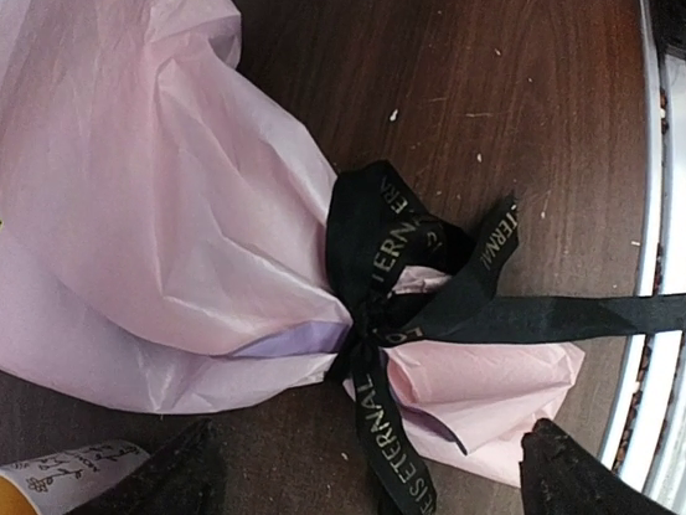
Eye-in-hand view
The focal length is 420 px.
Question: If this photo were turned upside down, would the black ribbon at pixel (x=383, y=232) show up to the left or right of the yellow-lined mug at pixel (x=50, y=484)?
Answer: left

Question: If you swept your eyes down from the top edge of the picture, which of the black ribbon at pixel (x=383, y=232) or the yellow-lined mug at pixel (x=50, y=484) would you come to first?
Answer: the black ribbon

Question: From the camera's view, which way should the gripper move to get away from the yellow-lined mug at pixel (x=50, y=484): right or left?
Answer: right

